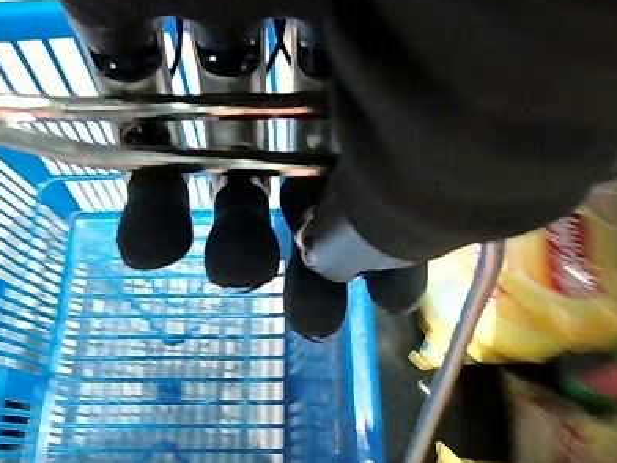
**What is the distance between the surface at (258, 118) and the surface at (449, 188), measured point to point? Reply in plain English.**
About 2.3 inches, straight-line.

**Is the surface at (150, 385) nearer than 37 inches to the camera or not?**
yes

**Can you tell how far the surface at (449, 188) is from the camera? Reply in plain English.**
Approximately 2.7 inches.

**Estimate the distance between the camera and the surface at (153, 391). Reply in plain English.**
Roughly 14.9 inches.

**I want the one farther from the camera, the surface at (553, 413) or the surface at (65, 210). Reply in plain English.**
the surface at (553, 413)

**How far away from the viewer does the surface at (258, 118) sit? Reply in plain English.**
The surface at (258, 118) sits about 4.6 inches away.

**If I drew a straight line from the surface at (150, 385) to the surface at (76, 397), how long would it be? Reply in plain English.**
2.4 inches or so.

